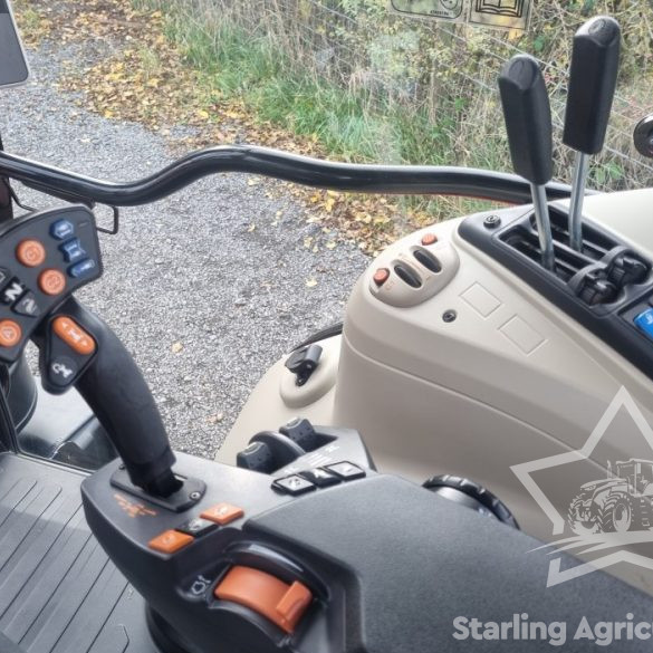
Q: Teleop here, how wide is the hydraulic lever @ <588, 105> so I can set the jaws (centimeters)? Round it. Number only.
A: 3
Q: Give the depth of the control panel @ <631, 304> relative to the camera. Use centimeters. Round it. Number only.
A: 92
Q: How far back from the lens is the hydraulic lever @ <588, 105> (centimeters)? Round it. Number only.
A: 84
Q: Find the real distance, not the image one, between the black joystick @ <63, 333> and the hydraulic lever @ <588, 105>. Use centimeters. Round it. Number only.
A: 42
